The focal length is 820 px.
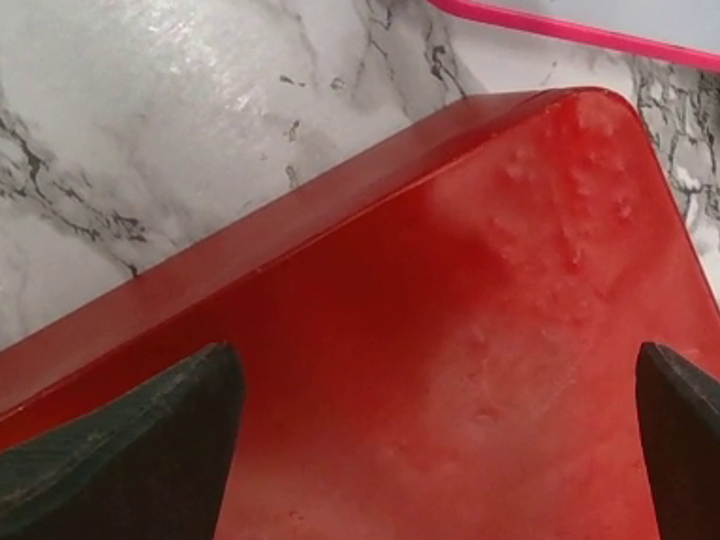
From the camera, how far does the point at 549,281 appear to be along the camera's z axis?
186 mm

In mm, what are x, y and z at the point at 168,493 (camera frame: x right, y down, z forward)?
(-26, 30, 116)

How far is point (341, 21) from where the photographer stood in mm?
224

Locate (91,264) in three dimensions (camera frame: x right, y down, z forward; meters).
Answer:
(-0.068, -0.002, 0.221)

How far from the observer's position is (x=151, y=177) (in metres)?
0.220

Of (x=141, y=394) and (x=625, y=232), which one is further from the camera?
(x=625, y=232)

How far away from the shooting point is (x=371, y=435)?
0.179 metres

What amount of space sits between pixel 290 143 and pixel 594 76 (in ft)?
0.317

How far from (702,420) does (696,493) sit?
0.034ft

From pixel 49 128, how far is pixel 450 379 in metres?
0.117

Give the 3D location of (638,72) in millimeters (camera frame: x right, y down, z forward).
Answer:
(88, -63, 248)

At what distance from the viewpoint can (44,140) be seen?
0.213 meters

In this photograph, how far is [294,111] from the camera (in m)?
0.226

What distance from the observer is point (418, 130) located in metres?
0.224

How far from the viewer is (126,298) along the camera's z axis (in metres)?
0.209

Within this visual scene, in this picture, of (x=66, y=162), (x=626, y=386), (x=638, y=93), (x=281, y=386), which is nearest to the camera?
(x=281, y=386)

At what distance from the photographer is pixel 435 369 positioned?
181mm

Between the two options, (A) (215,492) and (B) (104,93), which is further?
(B) (104,93)

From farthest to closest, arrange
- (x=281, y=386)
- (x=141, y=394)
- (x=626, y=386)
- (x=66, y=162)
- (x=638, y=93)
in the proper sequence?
(x=638, y=93), (x=66, y=162), (x=626, y=386), (x=281, y=386), (x=141, y=394)

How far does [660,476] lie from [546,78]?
0.485 feet

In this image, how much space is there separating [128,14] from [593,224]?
127 mm

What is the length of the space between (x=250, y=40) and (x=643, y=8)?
0.344 ft
